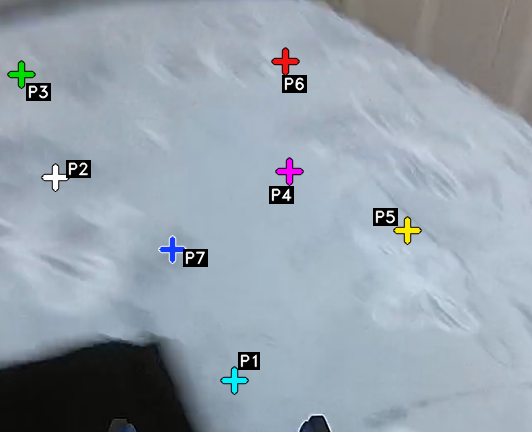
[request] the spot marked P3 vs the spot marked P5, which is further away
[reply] the spot marked P3
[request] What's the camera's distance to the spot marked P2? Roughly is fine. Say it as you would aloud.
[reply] thirty centimetres
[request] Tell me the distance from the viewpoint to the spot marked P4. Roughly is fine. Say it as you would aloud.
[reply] thirty-two centimetres
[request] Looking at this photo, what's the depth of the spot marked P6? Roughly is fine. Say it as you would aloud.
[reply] forty-nine centimetres
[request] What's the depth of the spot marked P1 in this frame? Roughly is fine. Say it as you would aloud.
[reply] nineteen centimetres
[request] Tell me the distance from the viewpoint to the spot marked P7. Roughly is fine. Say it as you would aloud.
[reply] twenty-five centimetres
